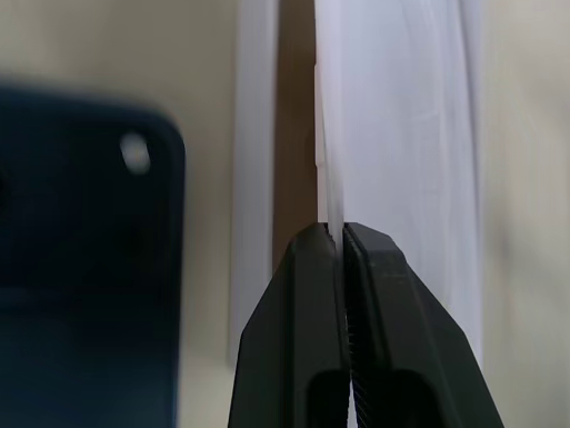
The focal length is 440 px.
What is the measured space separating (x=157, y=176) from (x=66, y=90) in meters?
0.03

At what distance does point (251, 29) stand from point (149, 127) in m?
0.04

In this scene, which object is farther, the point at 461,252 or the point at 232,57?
the point at 461,252

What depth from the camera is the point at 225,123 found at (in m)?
0.12

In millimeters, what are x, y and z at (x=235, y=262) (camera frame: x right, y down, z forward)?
(-14, 14, 128)

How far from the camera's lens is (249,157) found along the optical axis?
0.422 ft

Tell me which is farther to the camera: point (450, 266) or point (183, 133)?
point (450, 266)

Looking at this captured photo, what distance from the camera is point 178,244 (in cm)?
11.7

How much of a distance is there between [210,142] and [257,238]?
0.102 ft

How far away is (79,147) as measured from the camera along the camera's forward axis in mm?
101

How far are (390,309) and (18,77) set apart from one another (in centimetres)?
9.3

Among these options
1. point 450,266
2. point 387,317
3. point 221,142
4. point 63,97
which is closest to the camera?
point 387,317

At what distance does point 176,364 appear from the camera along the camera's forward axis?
11.8 cm

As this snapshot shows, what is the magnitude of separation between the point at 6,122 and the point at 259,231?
69 mm

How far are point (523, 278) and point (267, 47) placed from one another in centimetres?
17.8

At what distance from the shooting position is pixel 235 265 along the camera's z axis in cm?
12.9

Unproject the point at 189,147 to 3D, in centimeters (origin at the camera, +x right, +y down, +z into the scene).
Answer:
(-2.6, -1.8, 12.0)

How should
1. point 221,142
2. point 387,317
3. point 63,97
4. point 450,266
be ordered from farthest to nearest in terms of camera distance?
1. point 450,266
2. point 221,142
3. point 63,97
4. point 387,317

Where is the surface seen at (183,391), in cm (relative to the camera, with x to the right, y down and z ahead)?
(-2.8, 4.9, 12.2)

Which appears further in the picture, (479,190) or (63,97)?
(479,190)

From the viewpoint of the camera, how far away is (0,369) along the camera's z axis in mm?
93

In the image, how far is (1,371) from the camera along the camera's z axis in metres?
0.09

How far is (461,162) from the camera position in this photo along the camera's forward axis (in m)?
0.18
